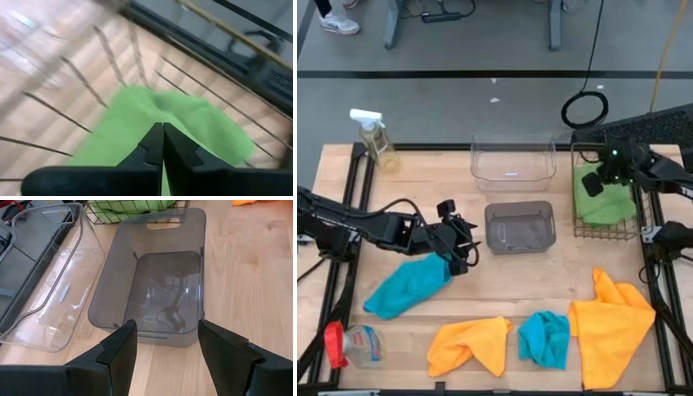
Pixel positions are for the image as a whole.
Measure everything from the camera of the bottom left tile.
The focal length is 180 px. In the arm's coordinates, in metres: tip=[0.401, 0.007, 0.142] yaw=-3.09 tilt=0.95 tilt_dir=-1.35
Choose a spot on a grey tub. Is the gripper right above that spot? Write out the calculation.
Grey tub: at (154, 281)
Going straight down, the gripper lands at: (183, 375)
Error right in the image ≈ -0.035 m
Error up in the image ≈ 0.156 m
Image right, in the arm's axes = (cos(yaw), sin(yaw)) = (cos(-3.09), sin(-3.09)) = (-0.999, -0.052)
Image up, in the arm's axes = (-sin(yaw), cos(yaw)) = (0.052, -0.999)
Move = error right × image right + error up × image up = -0.035 × (-0.999, -0.052) + 0.156 × (0.052, -0.999) = (0.043, -0.154) m
Target = tip + move = (0.401, 0.007) + (0.043, -0.154) = (0.444, -0.147) m
Length of the move = √(0.043² + (-0.154)²) = 0.160 m
Lined up (within 0.02 m)? 0.160 ≥ 0.02, so no
